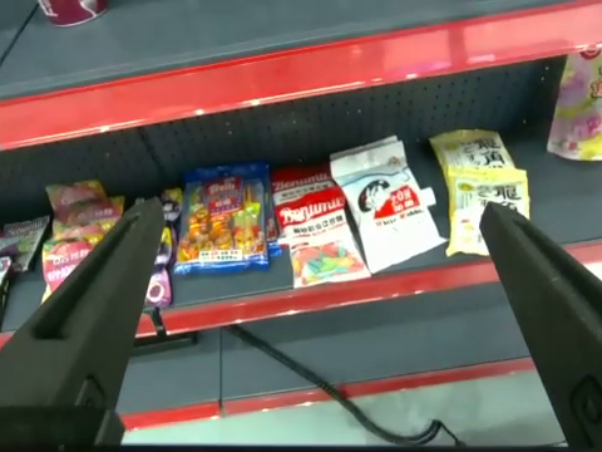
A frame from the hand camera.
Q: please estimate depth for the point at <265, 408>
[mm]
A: Its depth is about 987 millimetres.
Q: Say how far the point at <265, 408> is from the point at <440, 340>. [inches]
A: Approximately 18.1 inches.
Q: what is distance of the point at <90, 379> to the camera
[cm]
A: Roughly 7.8 centimetres.
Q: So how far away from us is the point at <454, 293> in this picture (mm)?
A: The depth is 1059 millimetres.
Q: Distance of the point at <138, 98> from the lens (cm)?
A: 35.8 centimetres or so.
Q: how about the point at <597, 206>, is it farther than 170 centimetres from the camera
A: no
